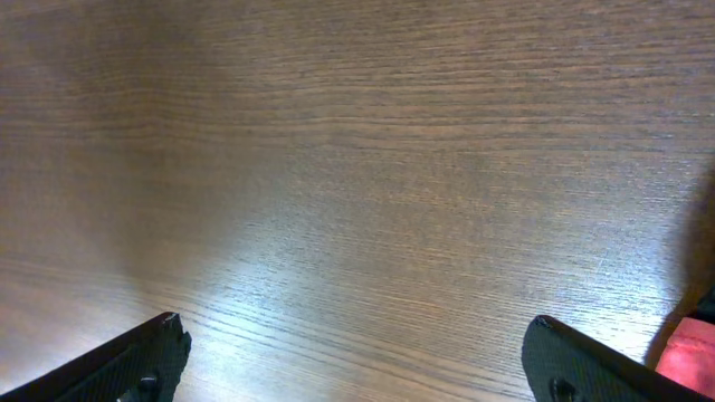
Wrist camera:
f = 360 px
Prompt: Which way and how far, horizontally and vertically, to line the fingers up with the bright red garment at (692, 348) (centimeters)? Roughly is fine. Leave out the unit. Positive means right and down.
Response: 16, 7

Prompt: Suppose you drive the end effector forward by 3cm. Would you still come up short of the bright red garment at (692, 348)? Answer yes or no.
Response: yes

